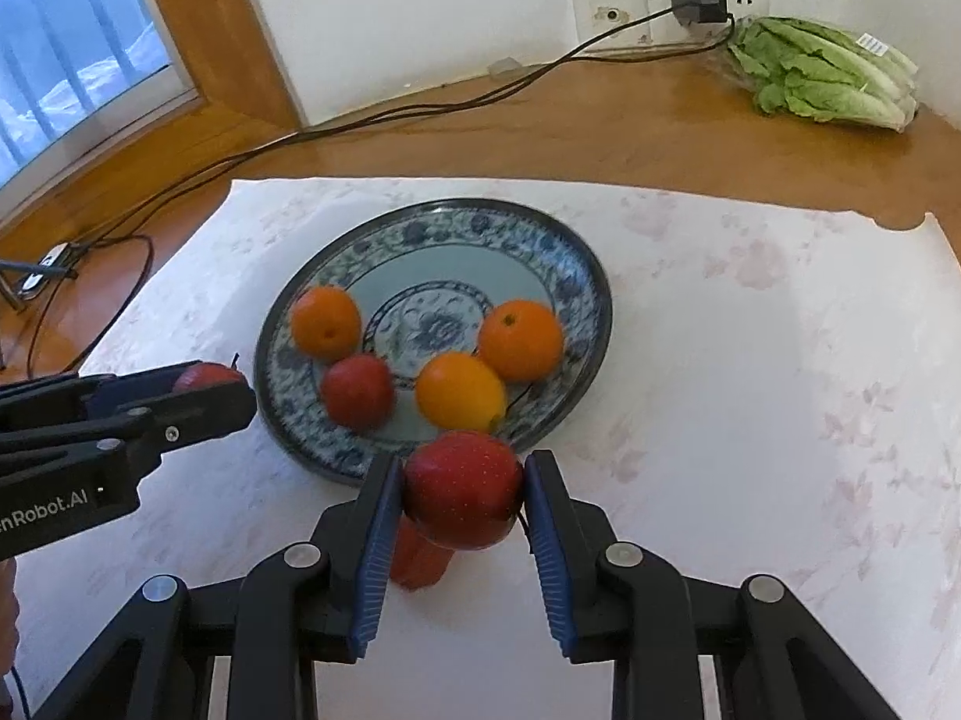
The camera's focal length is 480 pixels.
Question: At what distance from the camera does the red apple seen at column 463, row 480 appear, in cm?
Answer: Looks like 10.6 cm.

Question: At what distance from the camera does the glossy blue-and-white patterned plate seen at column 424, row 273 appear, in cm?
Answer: Looks like 26.2 cm.

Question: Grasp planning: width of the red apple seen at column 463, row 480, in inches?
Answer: I'd say 1.1 in.

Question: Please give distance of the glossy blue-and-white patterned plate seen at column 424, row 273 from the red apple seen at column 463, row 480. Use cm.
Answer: Best guess: 17.2 cm.

